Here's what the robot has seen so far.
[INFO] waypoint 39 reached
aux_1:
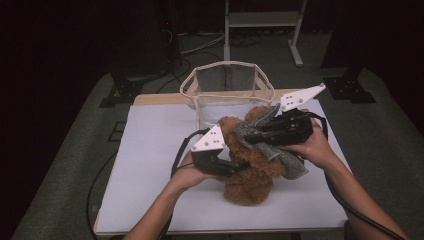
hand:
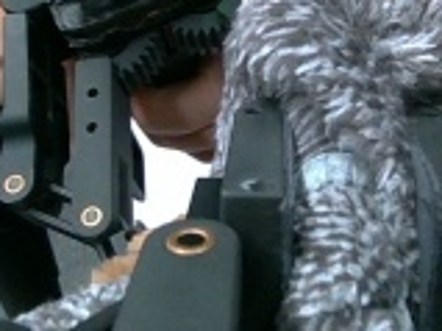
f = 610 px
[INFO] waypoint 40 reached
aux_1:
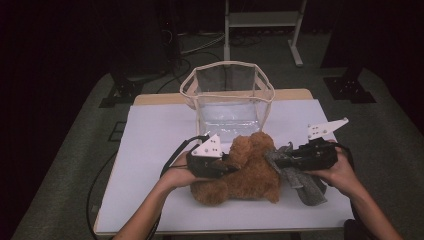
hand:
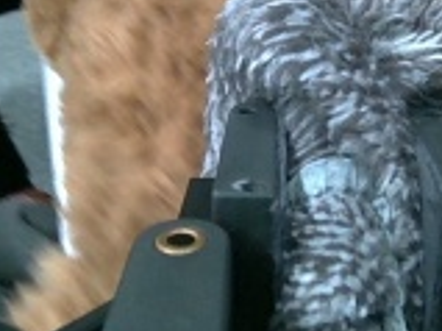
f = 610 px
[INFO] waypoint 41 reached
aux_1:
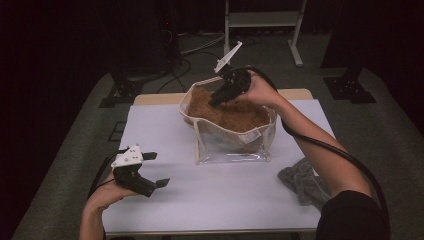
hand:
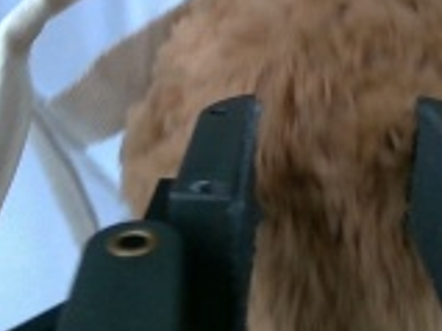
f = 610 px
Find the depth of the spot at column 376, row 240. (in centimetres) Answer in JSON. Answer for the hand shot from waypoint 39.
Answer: {"value_cm": 7.9}
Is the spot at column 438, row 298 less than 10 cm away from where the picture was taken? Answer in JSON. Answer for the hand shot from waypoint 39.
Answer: {"value": true}
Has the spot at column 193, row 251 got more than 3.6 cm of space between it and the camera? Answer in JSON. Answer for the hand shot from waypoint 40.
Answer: {"value": true}
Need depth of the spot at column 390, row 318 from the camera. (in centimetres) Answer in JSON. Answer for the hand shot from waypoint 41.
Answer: {"value_cm": 10.7}
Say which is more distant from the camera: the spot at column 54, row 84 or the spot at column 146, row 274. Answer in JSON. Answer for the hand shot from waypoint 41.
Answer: {"value": "spot at column 54, row 84"}
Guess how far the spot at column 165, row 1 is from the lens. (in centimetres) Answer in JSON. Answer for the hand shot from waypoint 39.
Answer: {"value_cm": 17.6}
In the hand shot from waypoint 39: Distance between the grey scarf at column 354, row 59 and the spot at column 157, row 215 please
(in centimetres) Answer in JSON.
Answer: {"value_cm": 34.9}
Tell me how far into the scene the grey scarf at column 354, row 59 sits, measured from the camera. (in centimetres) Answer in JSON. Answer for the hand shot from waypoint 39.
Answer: {"value_cm": 9.1}
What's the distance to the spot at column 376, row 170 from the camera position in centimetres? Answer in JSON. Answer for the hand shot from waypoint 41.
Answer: {"value_cm": 11.7}
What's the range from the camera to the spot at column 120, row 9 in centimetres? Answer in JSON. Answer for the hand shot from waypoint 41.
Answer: {"value_cm": 37.4}
